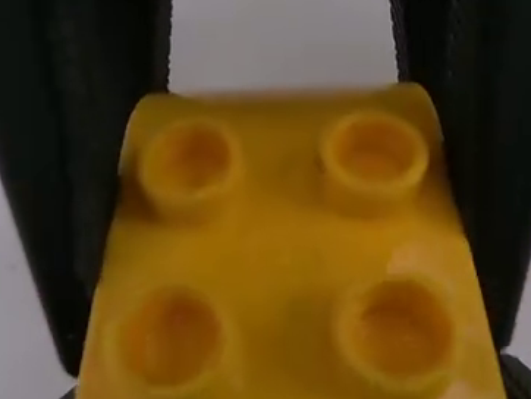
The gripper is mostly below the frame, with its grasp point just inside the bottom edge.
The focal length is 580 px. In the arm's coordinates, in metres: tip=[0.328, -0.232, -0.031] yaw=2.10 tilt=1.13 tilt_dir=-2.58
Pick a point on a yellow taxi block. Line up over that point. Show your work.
Yellow taxi block: pixel (282, 270)
Spot straight below the gripper: (304, 395)
Gap right in the picture ≈ 0.002 m
Gap up in the picture ≈ -0.007 m (as if seen from straight overhead; perspective puts the point's pixel above the landing spot)
Picture right, in the arm's axes = (cos(yaw), sin(yaw)) = (cos(2.10), sin(2.10)) = (-0.505, 0.863)
Picture up, in the arm's axes = (-sin(yaw), cos(yaw)) = (-0.863, -0.505)
Move = gap right × picture right + gap up × picture up = 0.002 × (-0.505, 0.863) + (-0.007) × (-0.863, -0.505) = (0.005, 0.005) m
New position = tip + move = (0.328, -0.232) + (0.005, 0.005) = (0.333, -0.227) m
Distance to move = √(0.005² + 0.005²) = 0.007 m
Lined up to begin with (within 0.02 m)? 0.007 < 0.02, so yes
